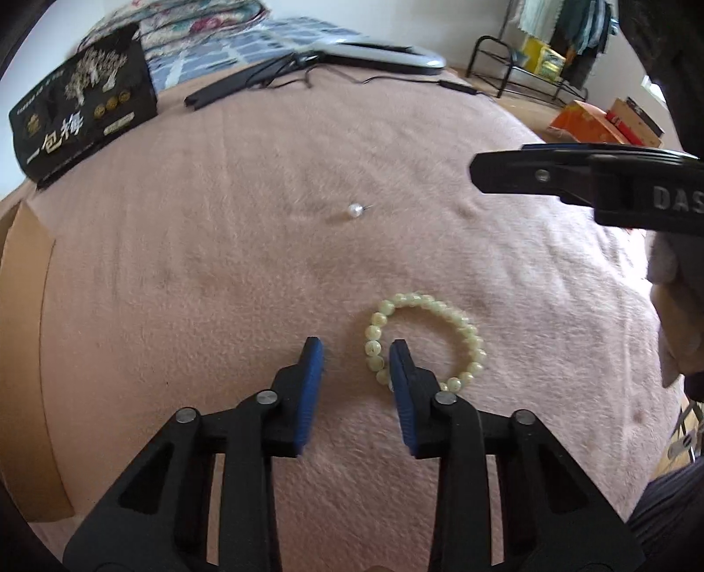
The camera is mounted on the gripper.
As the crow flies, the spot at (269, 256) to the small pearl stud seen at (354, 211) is 59 mm.
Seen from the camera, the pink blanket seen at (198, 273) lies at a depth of 138 mm.
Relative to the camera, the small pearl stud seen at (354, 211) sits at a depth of 165 mm.
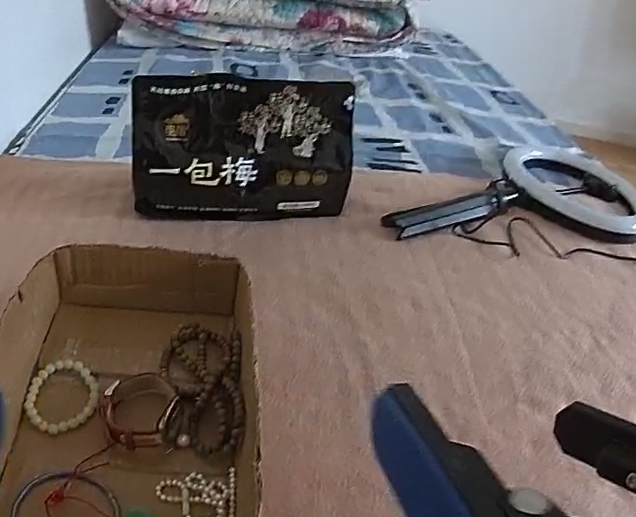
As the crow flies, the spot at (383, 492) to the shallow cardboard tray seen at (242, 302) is 179 mm.
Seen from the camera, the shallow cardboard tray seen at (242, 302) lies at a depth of 418 mm.
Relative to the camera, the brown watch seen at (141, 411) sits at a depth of 365 mm.
